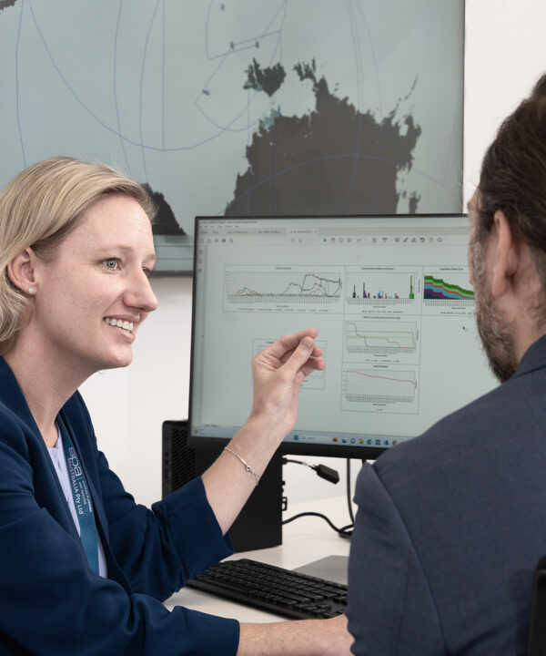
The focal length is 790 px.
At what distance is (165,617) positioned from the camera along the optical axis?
3.04 ft

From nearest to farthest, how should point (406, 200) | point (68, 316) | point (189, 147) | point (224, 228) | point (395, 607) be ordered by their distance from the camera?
point (395, 607) < point (68, 316) < point (224, 228) < point (189, 147) < point (406, 200)

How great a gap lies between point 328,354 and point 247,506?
0.33 metres

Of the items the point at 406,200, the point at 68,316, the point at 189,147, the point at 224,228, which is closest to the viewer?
the point at 68,316

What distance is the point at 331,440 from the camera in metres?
1.38

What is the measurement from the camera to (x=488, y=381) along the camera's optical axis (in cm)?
132

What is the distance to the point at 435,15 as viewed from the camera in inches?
84.7

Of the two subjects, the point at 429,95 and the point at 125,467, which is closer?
the point at 125,467

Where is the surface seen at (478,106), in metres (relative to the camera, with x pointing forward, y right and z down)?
(2.18, 0.57, -0.61)

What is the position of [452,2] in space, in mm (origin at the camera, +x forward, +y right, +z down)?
(2178, 497, -899)

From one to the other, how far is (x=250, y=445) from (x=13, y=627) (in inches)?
19.0

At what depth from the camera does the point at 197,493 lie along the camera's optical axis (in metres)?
1.22

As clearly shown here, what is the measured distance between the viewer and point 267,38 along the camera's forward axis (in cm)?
187

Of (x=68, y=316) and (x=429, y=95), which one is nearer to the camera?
(x=68, y=316)

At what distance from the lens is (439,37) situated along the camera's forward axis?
2.15 m

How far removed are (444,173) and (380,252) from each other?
0.89m

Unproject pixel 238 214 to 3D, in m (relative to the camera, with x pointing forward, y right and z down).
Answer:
(1.88, -0.08, -0.27)

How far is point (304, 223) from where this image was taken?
1.41 m

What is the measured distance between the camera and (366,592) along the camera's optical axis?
60cm

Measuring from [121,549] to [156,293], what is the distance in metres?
0.72

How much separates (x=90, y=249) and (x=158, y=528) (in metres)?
0.46

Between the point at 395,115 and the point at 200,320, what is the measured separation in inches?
37.1

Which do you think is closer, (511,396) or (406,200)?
(511,396)
